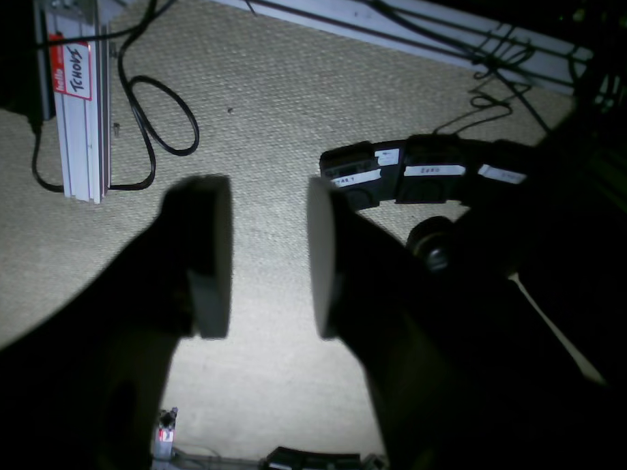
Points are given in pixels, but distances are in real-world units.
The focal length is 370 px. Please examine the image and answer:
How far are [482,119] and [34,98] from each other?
714 millimetres

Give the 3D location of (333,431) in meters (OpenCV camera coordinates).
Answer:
(0.071, 0.755, 1.458)

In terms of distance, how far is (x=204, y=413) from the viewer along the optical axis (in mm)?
1291

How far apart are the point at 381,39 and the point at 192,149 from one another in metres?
0.353

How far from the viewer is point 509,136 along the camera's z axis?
2.308 ft

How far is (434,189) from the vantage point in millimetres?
706

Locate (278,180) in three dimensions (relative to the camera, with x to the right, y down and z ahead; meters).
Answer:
(-0.068, -0.104, 0.711)

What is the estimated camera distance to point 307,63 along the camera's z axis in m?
0.583

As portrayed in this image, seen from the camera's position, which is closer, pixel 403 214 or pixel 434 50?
pixel 434 50

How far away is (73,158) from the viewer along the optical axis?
56.1 centimetres

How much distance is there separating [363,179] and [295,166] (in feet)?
0.413

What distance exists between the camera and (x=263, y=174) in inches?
27.52

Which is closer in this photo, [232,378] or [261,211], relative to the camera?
[261,211]

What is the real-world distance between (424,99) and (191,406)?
1.183 metres

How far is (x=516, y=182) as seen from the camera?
71.3 cm

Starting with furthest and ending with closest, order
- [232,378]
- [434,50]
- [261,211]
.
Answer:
[232,378], [261,211], [434,50]

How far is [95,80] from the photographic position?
1.618 feet

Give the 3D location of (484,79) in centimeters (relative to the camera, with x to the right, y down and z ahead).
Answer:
(26.9, -24.9, 63.1)

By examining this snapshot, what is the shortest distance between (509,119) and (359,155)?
262 mm

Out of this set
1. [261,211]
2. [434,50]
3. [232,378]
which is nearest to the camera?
[434,50]

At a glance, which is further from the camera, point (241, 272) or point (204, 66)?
point (241, 272)

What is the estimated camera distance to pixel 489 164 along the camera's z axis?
682 millimetres

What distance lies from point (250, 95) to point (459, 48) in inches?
12.25
